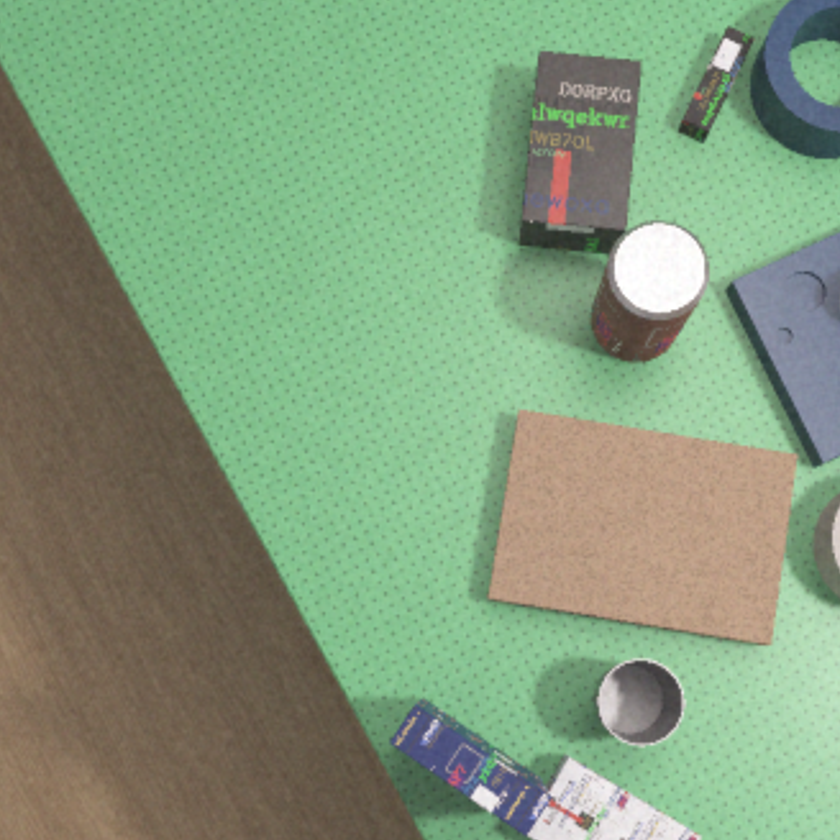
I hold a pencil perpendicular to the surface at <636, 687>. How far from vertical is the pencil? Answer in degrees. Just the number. 1
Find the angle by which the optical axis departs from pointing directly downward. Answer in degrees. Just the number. 12
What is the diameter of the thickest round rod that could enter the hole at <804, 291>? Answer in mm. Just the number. 31
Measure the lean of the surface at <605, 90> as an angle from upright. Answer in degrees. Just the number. 90
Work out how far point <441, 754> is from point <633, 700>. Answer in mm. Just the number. 187
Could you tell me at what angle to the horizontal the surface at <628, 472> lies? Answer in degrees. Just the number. 0
